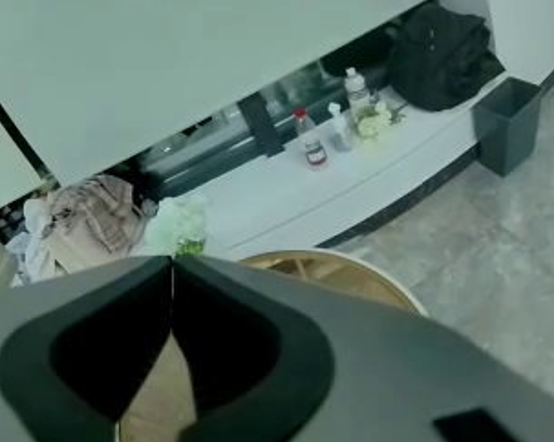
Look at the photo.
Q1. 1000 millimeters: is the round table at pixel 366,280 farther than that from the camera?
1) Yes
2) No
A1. 2

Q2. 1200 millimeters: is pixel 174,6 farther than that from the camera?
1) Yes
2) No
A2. 2

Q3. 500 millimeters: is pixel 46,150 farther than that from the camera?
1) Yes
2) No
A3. 1

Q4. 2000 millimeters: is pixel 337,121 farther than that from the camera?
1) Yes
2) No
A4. 2

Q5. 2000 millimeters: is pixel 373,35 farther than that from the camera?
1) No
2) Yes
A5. 1

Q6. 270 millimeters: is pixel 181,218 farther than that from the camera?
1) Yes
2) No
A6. 1

